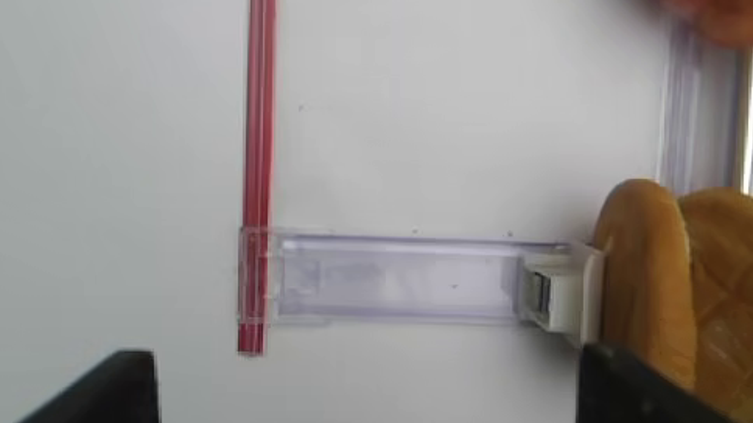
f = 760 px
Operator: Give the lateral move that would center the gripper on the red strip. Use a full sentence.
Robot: The off-center distance of the red strip from the gripper centerline is 1.6 in left.
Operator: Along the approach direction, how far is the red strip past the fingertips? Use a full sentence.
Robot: To be level with the red strip, the gripper must still advance 7.5 in.
